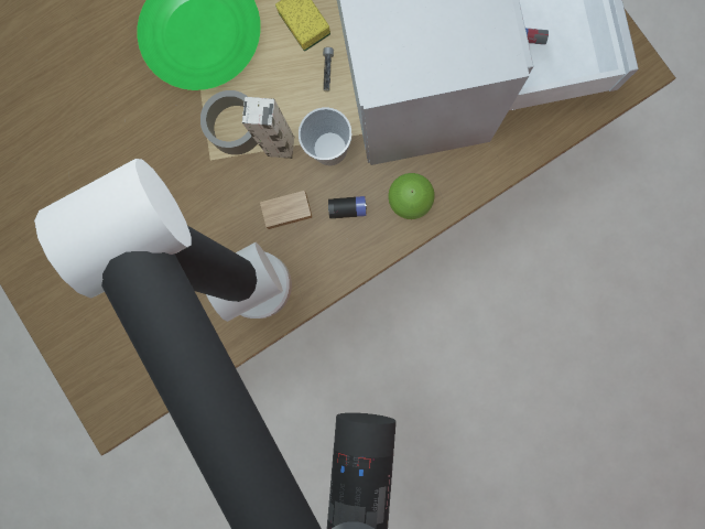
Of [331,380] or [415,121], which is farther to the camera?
[331,380]

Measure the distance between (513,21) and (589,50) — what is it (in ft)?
0.795

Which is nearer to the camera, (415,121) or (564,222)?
(415,121)

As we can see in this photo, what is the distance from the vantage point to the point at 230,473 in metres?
0.499

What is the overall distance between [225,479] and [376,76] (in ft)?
1.644

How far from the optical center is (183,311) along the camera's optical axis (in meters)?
0.508

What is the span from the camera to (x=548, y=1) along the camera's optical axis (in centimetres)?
95.4

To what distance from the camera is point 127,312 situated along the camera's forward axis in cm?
50.3

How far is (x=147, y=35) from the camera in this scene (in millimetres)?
1085

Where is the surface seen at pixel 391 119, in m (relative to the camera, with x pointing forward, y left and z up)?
(0.829, -0.052, 0.191)

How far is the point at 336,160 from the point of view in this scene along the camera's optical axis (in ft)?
3.308

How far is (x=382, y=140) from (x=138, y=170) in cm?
48.2

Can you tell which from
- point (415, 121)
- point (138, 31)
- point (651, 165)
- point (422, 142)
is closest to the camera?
point (415, 121)

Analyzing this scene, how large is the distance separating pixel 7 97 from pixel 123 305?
0.806m

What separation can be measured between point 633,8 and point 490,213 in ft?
2.382

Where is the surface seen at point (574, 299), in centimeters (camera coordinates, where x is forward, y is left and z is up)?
(175.8, -62.1, -9.7)

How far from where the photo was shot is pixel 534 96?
0.901 m

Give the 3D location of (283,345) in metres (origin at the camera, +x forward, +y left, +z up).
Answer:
(1.794, 0.197, -0.231)

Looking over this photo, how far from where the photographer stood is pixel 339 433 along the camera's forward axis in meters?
0.773

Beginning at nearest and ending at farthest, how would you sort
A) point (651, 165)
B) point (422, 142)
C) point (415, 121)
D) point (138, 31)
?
point (415, 121) < point (422, 142) < point (138, 31) < point (651, 165)

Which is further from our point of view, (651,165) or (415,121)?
(651,165)

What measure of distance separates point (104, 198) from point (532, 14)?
0.735 metres

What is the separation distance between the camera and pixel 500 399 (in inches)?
68.83
